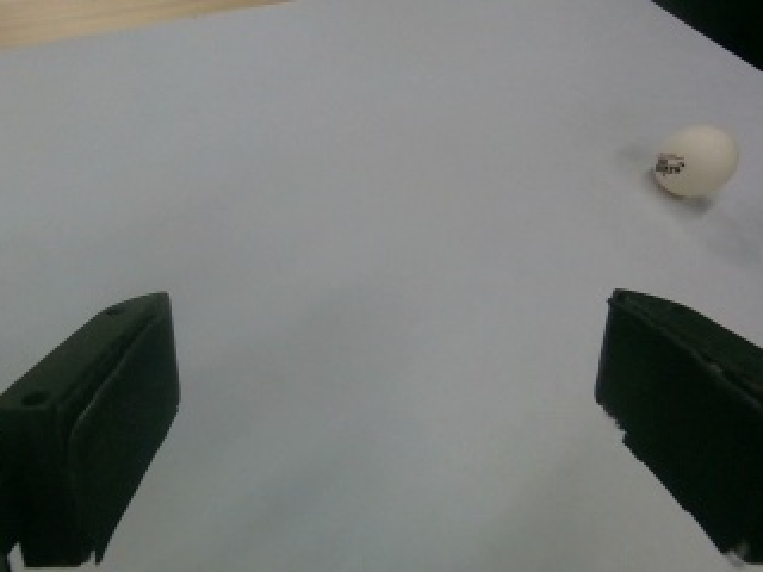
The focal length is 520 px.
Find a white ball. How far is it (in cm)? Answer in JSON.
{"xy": [699, 153], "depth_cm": 27.8}
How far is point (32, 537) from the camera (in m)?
0.063
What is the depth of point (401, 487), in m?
0.182
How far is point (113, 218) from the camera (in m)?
0.223
